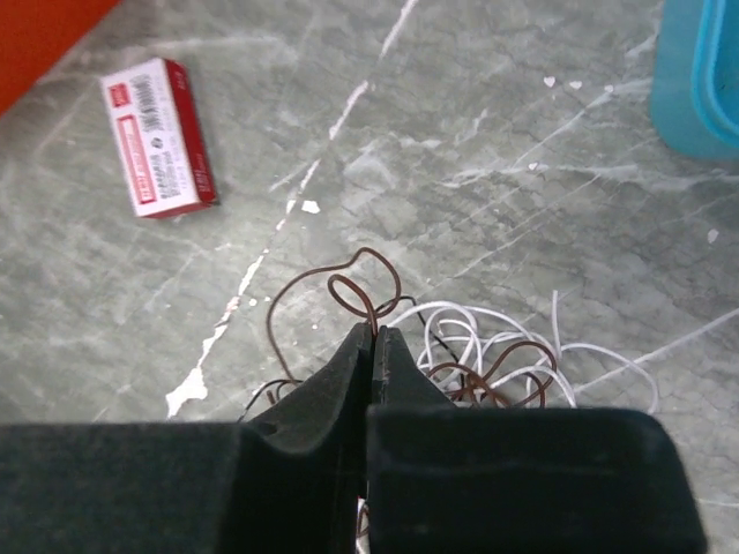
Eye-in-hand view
What's the camera's distance to the spot at pixel (316, 470)? 48 millimeters
What's the camera's distance to the spot at pixel (650, 254)? 207 millimeters
What's the camera's distance to the spot at pixel (567, 366)? 225 millimeters
What's the camera's distance to the spot at pixel (681, 204)? 200 millimeters
What's the camera's distance to the spot at pixel (260, 132)? 247 millimeters
